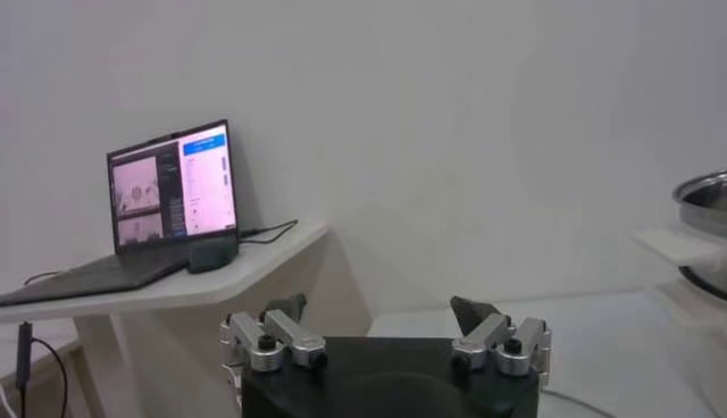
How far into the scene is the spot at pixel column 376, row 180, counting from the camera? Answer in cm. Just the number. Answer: 73.4
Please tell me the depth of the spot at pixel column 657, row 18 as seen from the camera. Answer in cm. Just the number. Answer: 55.2
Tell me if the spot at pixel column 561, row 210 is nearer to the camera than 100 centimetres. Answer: yes
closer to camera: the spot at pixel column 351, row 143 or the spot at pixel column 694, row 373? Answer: spot at pixel column 694, row 373
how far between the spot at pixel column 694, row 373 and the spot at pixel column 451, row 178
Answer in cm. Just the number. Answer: 42.2
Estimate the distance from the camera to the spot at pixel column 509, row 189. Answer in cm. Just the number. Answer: 66.2
